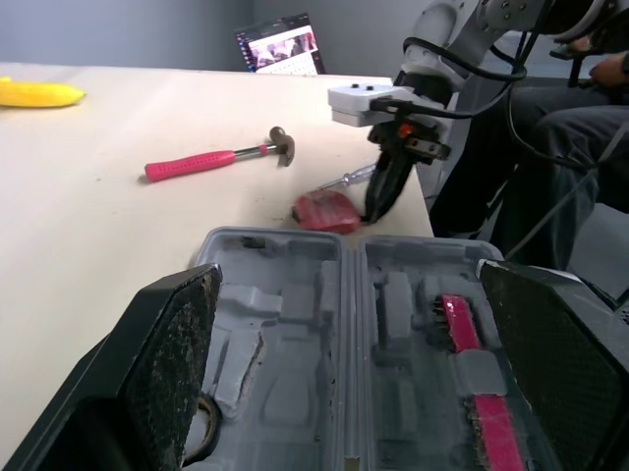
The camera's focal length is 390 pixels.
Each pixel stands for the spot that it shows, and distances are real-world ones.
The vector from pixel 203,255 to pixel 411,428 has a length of nineteen centimetres.
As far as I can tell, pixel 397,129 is thirty-two centimetres from the camera.
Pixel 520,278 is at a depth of nine centimetres.
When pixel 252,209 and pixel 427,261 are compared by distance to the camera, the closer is pixel 427,261.
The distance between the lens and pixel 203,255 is thirty-one centimetres.
